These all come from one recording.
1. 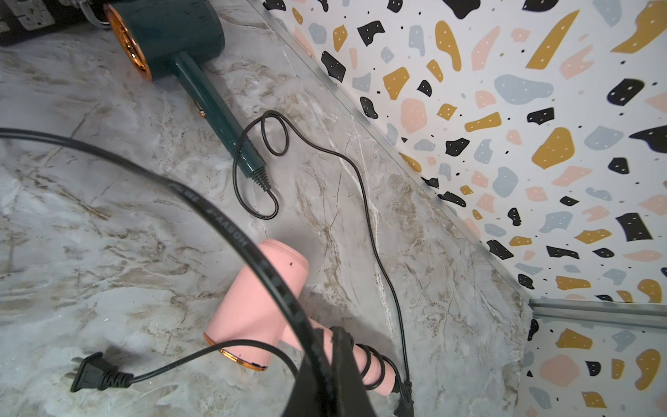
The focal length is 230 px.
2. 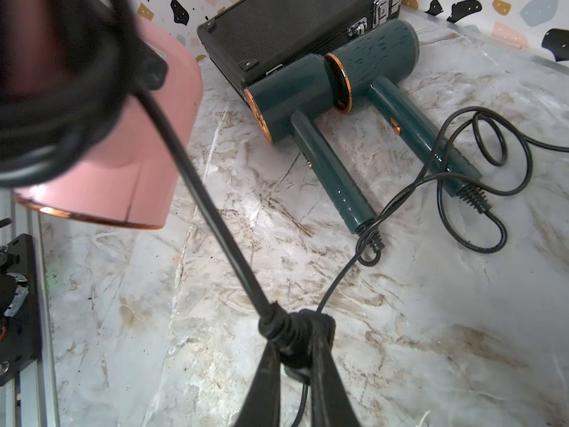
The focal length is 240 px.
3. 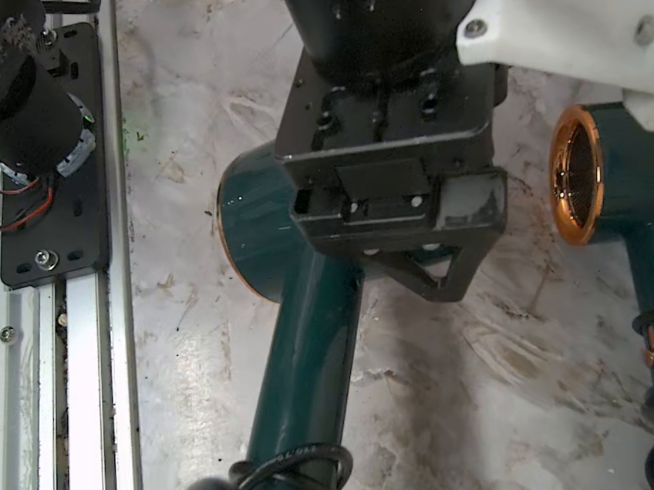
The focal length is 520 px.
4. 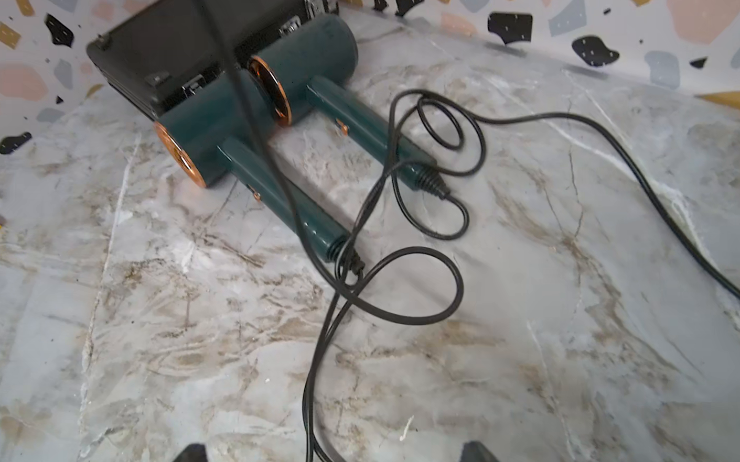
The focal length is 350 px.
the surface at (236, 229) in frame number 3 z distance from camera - 22.3 cm
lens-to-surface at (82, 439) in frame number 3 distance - 32.2 cm
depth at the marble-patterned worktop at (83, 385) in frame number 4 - 26.9 cm
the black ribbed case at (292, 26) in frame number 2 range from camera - 36.0 cm
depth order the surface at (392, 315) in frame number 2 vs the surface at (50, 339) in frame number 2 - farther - the surface at (50, 339) in frame number 2
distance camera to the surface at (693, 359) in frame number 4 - 25.5 cm
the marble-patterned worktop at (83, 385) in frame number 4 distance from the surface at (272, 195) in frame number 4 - 22.4 cm
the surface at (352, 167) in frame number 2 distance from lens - 30.5 cm
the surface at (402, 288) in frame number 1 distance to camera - 39.1 cm
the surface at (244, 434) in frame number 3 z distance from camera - 30.8 cm
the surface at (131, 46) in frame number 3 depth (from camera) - 43.6 cm
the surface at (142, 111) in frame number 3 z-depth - 41.0 cm
